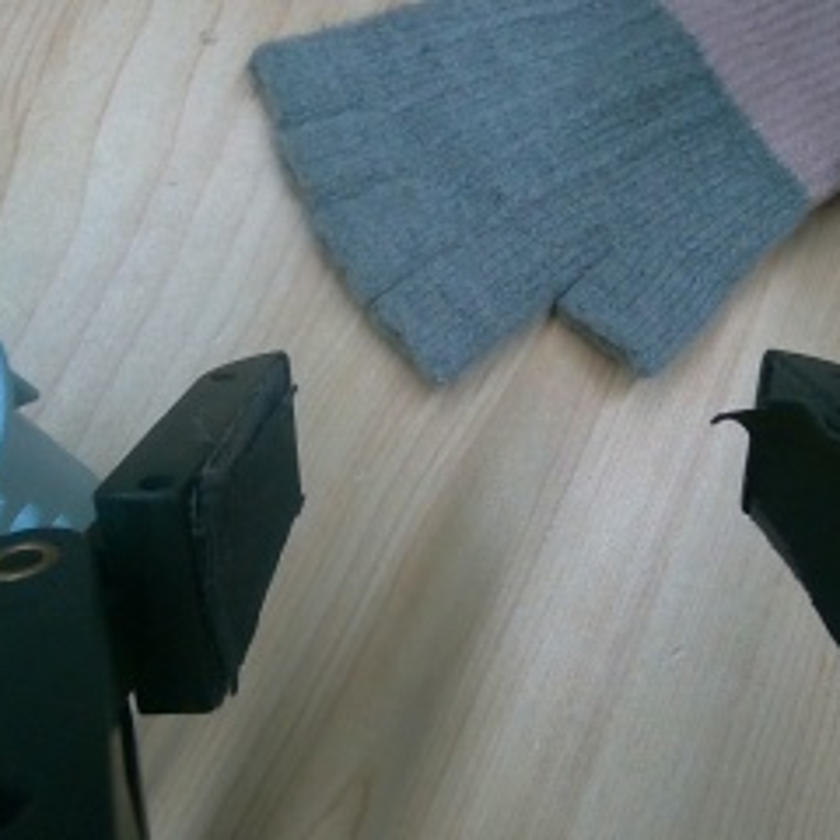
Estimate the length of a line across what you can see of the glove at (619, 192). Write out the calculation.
Physical size ≈ 13.6 cm
Opposite edges: (295, 192), (838, 192)
Apparent size = 838 − 295 = 543 px
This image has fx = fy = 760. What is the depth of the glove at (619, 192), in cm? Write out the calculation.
Depth = focal length × physical size / apparent size = 760 × 13.6 / 543 = 19.0 cm
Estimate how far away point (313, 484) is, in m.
0.159
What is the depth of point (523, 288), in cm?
17.1
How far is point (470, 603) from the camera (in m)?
0.158
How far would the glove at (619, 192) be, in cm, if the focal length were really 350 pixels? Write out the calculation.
Depth = focal length × physical size / apparent size = 350 × 13.6 / 543 = 8.8 cm
